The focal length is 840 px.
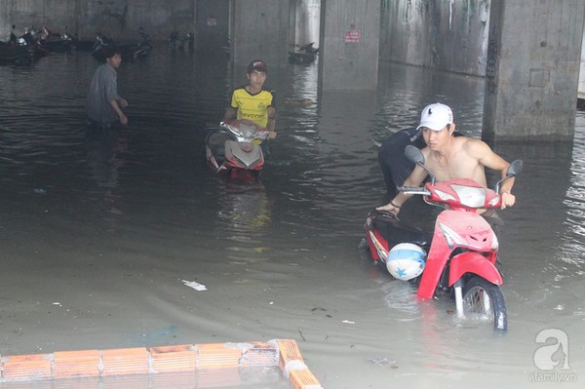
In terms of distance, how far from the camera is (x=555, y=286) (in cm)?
624

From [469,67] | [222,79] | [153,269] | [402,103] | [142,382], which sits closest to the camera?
[142,382]

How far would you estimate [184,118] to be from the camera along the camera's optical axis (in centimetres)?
1534

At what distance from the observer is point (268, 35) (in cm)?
2853

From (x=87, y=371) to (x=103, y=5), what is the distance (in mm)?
39409

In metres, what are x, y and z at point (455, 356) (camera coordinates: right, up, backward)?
(0.94, -0.93, -4.86)

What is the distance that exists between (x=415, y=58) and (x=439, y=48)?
240 cm

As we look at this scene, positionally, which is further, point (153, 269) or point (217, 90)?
point (217, 90)

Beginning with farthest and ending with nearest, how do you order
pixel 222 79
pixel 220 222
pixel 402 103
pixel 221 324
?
pixel 222 79, pixel 402 103, pixel 220 222, pixel 221 324

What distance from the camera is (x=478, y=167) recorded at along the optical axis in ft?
20.4

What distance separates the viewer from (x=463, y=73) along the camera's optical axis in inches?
1131

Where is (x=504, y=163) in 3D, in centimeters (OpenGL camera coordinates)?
(151, 22, -598)

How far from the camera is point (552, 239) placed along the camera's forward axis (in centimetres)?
762

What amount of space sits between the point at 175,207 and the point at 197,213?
37cm

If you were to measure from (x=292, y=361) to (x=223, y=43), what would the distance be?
36.5 meters

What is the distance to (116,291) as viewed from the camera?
592 centimetres

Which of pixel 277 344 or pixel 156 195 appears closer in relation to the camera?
pixel 277 344

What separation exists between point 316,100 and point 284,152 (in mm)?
7514

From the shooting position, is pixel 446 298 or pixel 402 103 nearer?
pixel 446 298

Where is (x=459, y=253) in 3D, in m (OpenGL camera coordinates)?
(1.09, -0.39, -5.47)

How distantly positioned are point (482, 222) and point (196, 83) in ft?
58.2

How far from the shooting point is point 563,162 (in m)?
11.8

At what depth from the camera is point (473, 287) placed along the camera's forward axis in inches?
212
